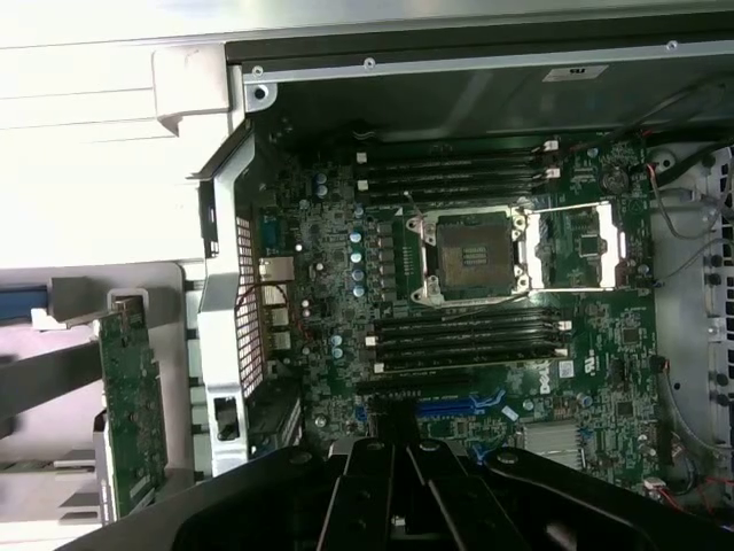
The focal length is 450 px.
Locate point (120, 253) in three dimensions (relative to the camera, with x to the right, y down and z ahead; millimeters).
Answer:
(-199, -23, 364)

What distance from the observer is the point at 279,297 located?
322 mm

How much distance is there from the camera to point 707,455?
0.36 meters

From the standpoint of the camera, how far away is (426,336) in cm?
34.7

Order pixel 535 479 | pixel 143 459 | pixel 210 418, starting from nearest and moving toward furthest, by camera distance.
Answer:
pixel 535 479 < pixel 210 418 < pixel 143 459

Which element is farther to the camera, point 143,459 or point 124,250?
point 124,250

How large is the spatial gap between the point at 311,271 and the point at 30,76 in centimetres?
27.9

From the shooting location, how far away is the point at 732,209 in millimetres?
348

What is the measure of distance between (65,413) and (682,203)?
0.53 m

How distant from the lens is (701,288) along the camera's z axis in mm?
367

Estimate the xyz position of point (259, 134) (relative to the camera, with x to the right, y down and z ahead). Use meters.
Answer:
(-0.053, -0.073, 0.225)

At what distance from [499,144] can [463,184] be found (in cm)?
4.1

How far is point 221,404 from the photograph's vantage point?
0.660ft

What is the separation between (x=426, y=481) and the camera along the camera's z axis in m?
0.09

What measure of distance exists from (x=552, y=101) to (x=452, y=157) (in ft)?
0.27

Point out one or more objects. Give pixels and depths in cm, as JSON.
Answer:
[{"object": "ribbed table", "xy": [93, 148], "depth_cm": 36.2}]

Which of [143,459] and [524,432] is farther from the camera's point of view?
[524,432]

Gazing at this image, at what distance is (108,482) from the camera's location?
288mm
